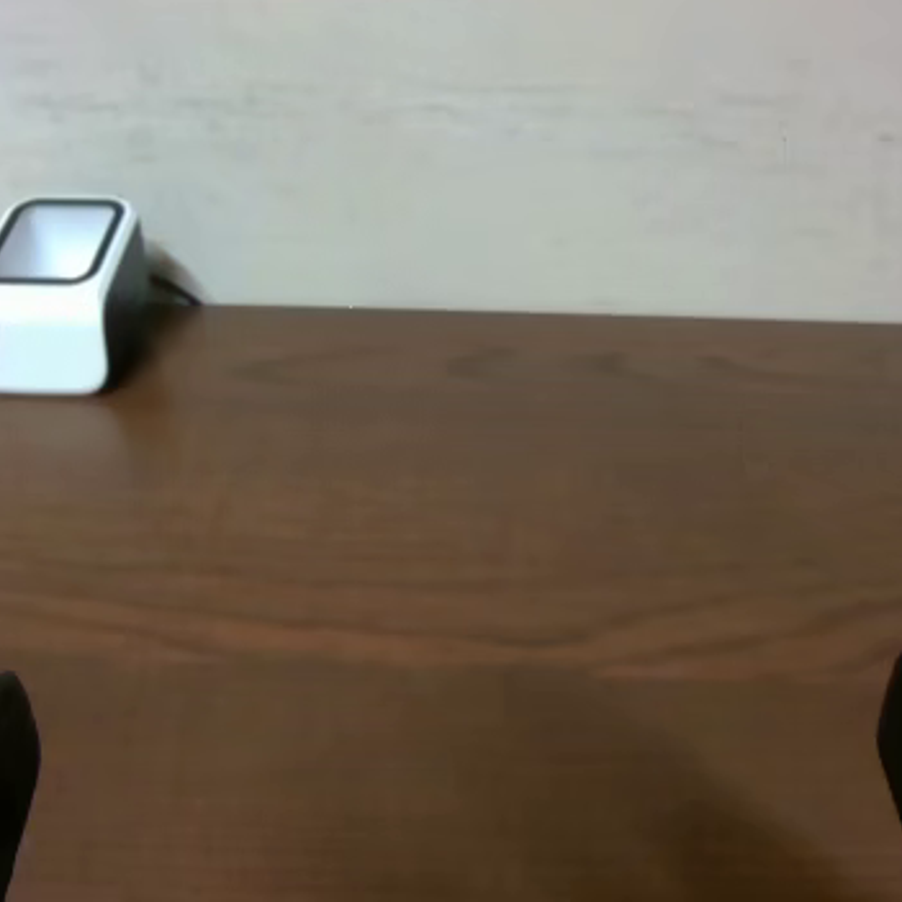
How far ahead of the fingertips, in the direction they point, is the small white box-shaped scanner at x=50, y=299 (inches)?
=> 15.0 in
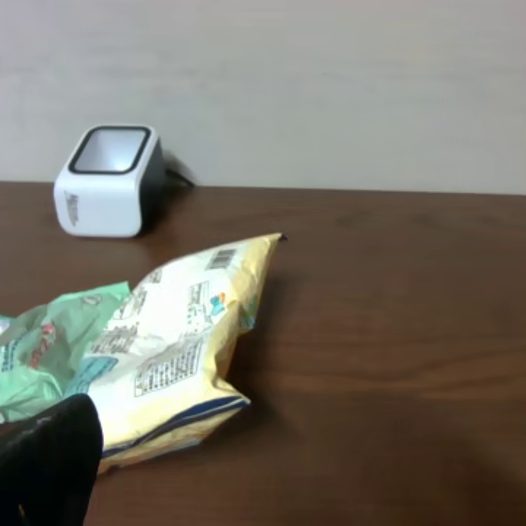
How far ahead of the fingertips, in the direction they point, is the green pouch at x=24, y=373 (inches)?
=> 5.9 in
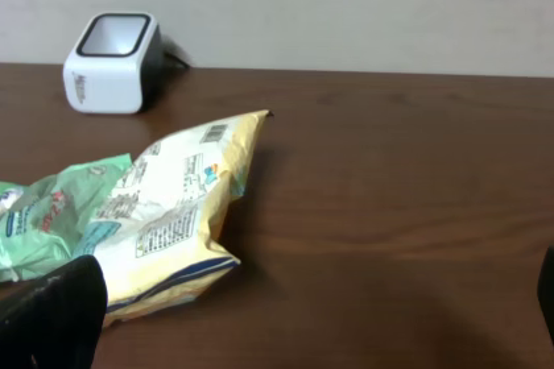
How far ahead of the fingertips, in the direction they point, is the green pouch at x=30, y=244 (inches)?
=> 5.8 in
